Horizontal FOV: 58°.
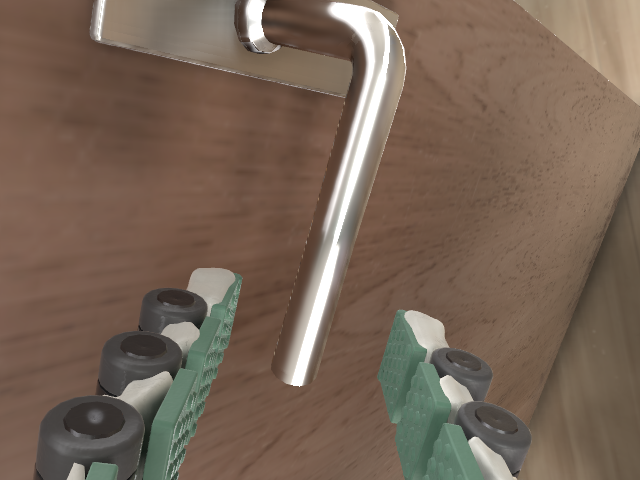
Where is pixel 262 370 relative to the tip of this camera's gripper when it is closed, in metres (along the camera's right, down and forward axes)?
(-0.027, 0.035, 0.143)

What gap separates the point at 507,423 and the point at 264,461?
24.1cm

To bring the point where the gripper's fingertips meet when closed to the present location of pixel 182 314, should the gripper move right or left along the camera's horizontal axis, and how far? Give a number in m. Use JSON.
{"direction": "left", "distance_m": 0.028}

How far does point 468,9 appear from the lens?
12.84 inches

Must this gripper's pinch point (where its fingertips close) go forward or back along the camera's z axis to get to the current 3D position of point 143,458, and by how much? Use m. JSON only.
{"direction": "back", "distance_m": 0.043}

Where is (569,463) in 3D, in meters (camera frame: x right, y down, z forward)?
(0.492, 0.441, 1.138)

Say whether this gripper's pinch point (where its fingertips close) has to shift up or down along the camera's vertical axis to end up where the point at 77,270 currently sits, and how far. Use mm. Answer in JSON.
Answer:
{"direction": "up", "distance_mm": 21}

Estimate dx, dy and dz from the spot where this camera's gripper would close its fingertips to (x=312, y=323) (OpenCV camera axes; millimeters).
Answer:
(0, -3, 42)

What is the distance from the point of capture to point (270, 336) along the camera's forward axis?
285 millimetres

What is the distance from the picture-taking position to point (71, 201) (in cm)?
17.1

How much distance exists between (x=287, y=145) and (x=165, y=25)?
8.3cm

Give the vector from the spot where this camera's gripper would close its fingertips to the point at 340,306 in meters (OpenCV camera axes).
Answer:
(0.014, 0.008, 0.186)

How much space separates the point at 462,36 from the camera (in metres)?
0.33

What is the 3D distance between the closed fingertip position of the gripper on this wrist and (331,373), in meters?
0.21

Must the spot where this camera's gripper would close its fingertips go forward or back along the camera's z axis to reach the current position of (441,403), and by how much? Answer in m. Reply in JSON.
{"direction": "back", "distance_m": 0.028}

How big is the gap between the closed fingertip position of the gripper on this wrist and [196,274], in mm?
37

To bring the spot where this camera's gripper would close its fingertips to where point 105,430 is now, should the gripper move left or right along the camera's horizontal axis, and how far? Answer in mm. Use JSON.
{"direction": "left", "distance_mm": 29}

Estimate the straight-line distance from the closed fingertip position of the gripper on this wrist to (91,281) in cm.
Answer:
8.4

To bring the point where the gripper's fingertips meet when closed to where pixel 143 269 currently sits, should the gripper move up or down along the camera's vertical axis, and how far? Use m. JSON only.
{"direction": "up", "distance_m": 0.020}

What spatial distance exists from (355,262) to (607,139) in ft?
1.93
